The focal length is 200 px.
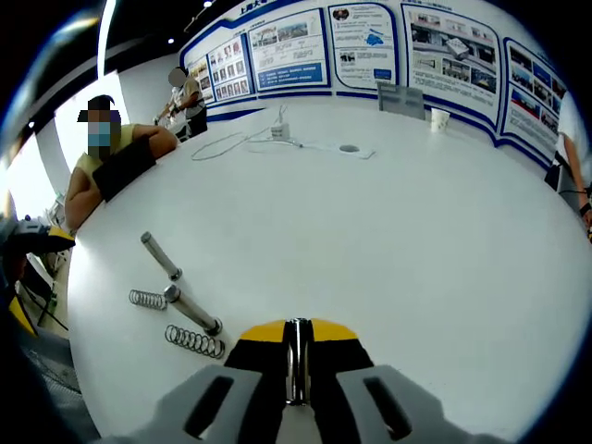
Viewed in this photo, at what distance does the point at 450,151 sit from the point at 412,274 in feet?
1.408

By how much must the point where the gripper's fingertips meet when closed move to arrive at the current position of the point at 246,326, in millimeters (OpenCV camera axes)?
(-44, 12, 5)

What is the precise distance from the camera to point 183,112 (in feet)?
5.676

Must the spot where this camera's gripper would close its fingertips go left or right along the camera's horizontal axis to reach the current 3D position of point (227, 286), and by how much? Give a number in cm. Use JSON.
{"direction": "left", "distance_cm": 6.8}

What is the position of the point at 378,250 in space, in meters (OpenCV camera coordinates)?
(0.074, 0.020, 0.171)

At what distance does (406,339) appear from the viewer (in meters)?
0.108

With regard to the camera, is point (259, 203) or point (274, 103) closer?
point (259, 203)

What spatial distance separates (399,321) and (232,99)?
3614 mm

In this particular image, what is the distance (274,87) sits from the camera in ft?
6.958

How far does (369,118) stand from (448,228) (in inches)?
22.23

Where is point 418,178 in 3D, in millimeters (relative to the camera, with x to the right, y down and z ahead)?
(189, -81, 260)

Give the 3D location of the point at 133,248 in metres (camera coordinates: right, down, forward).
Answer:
(-0.243, 0.029, 0.207)

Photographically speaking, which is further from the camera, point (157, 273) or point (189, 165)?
point (189, 165)

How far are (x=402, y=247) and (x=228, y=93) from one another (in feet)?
11.907

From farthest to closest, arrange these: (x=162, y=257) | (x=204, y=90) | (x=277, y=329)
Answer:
(x=204, y=90) → (x=162, y=257) → (x=277, y=329)

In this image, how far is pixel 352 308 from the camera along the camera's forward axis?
0.134m

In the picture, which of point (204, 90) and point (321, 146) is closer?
point (321, 146)

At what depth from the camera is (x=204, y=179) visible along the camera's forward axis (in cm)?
32.3

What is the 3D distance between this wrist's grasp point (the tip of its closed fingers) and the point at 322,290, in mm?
29

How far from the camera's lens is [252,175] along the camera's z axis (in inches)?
12.09

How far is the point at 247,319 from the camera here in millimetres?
134

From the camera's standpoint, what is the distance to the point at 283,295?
14.8 centimetres

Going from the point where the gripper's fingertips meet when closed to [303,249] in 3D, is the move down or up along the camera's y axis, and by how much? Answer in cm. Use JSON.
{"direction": "up", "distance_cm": 4.2}

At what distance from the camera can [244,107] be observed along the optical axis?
266.5 centimetres

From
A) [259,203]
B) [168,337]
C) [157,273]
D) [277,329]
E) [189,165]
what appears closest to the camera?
[277,329]

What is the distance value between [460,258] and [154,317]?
30.9 cm

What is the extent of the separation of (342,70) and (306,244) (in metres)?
2.195
